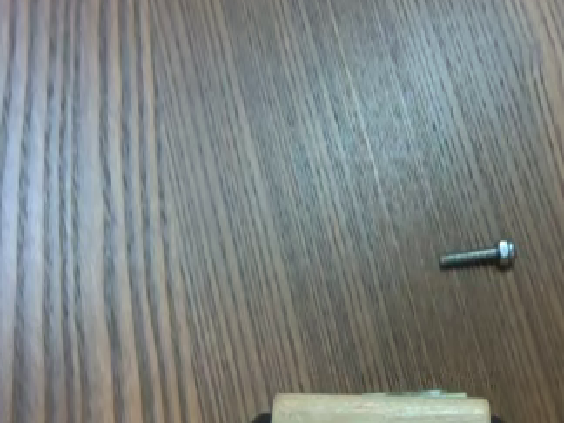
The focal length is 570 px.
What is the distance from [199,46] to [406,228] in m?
0.092

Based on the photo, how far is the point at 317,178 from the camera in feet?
0.588

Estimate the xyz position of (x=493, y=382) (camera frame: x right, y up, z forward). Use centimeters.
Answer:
(6.1, -5.0, 15.4)

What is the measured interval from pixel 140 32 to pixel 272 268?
93mm

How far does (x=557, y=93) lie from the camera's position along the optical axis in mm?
177

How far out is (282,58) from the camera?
0.632 feet

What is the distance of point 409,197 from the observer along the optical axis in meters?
0.173

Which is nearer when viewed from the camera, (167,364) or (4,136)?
(167,364)

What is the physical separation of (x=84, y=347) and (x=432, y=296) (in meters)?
0.103

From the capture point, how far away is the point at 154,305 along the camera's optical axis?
0.575 feet

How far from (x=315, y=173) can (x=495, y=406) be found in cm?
8.9

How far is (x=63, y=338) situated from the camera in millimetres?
176

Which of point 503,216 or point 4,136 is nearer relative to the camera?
point 503,216

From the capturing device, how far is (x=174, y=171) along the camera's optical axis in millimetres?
186

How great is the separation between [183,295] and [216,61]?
0.077m

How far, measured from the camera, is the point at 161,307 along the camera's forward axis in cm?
17.5

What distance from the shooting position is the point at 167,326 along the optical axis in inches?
6.80

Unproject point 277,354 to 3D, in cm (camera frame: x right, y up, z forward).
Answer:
(-0.1, -4.2, 16.6)

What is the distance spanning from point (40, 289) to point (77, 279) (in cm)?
1.1

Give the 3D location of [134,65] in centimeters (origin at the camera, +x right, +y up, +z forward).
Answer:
(-4.7, 4.8, 19.9)
